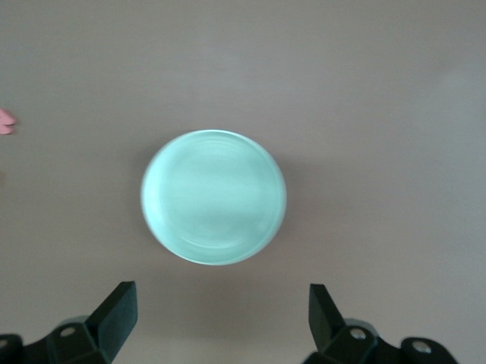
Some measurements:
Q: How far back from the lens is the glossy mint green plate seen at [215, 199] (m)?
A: 0.433 metres.
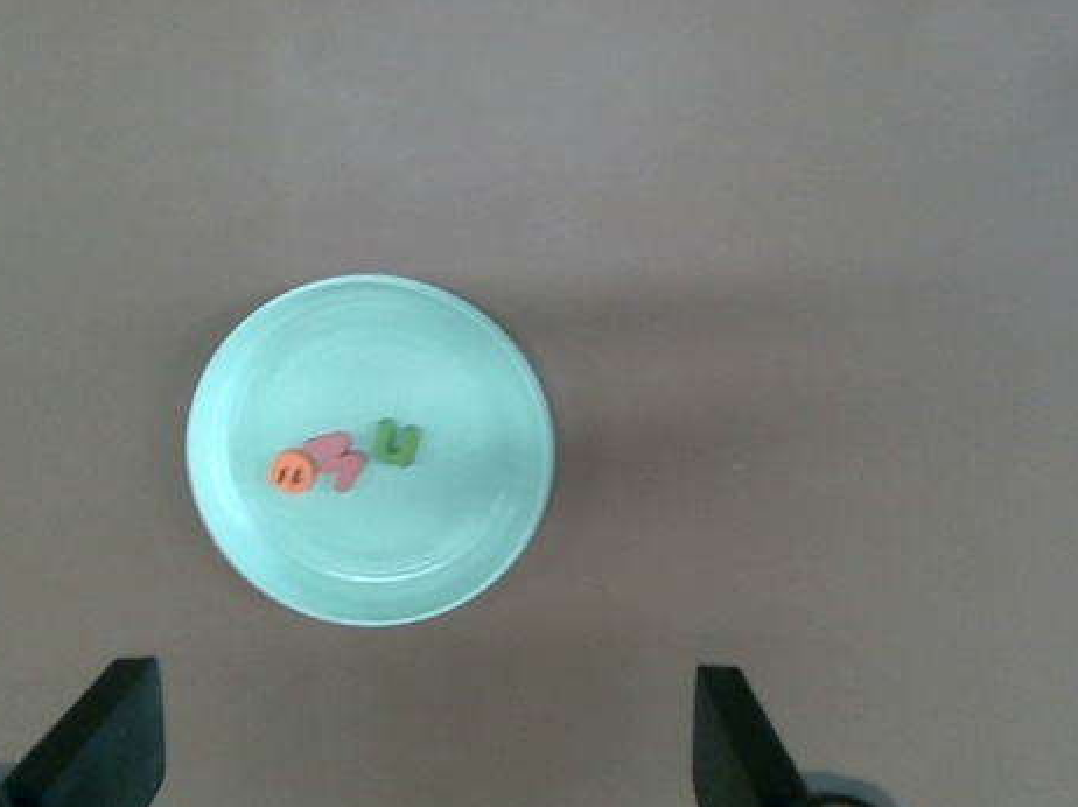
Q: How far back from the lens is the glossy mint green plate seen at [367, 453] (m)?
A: 0.513 metres.
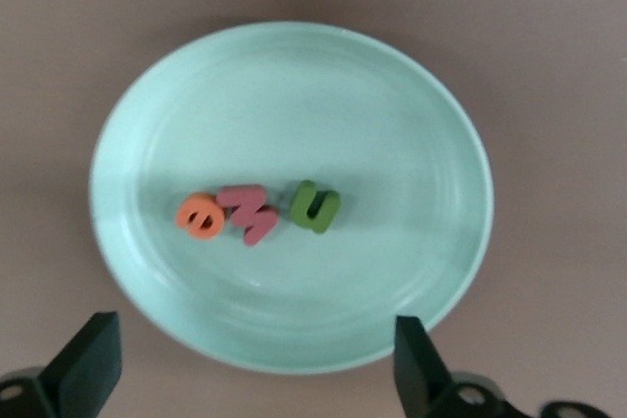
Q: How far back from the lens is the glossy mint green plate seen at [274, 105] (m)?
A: 0.235 metres.
